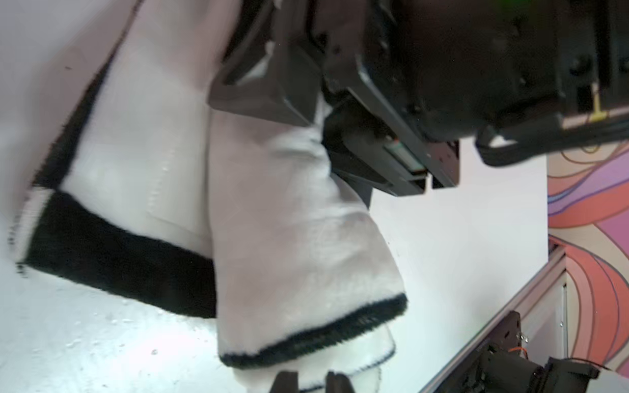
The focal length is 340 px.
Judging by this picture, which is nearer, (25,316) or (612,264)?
(25,316)

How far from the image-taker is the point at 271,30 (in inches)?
5.53

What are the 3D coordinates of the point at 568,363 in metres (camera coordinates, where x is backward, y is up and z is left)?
(-0.374, -0.169, -0.274)

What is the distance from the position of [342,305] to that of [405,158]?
0.06 m

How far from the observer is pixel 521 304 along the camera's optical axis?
53.1 centimetres

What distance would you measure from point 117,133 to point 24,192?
50 millimetres

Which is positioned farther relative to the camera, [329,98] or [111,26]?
[111,26]

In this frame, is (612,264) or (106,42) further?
(612,264)

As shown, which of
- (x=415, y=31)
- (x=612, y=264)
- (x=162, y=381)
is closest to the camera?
(x=415, y=31)

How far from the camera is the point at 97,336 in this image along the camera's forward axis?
0.19 metres

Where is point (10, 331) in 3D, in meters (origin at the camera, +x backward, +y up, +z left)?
(-0.164, -0.062, 0.149)

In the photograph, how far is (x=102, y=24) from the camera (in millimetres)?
176

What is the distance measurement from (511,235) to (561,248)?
218mm

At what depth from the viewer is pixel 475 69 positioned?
0.11 metres

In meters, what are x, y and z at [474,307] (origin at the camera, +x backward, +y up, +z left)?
(-0.445, -0.135, -0.206)

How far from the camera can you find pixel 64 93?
16.9 cm

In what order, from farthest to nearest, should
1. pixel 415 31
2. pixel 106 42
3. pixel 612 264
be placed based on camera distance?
pixel 612 264
pixel 106 42
pixel 415 31

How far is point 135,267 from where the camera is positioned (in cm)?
18.5

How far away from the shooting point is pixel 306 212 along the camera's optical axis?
14.6 centimetres

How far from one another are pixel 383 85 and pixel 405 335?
1.015 feet

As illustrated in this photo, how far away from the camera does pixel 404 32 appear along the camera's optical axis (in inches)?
4.77

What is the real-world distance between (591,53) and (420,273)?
0.30 m

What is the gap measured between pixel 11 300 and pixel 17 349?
0.95 inches
